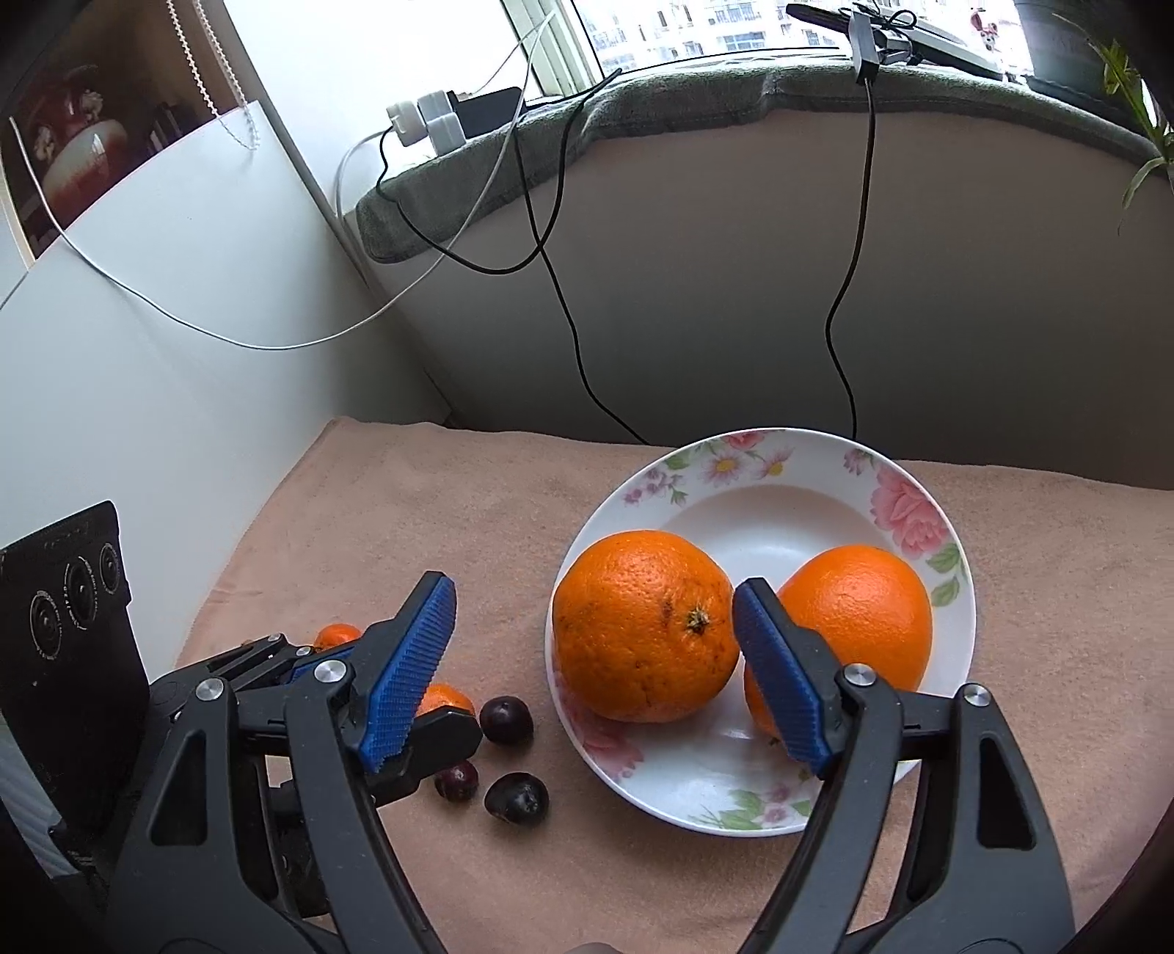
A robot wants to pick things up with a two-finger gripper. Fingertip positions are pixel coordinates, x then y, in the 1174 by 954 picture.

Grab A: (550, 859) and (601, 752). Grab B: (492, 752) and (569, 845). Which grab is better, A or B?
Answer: B

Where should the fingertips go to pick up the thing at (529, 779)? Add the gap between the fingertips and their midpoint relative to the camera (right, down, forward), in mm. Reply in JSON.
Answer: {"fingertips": [[500, 846], [544, 744]], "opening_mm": 57, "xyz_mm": [-30, 147, 158]}

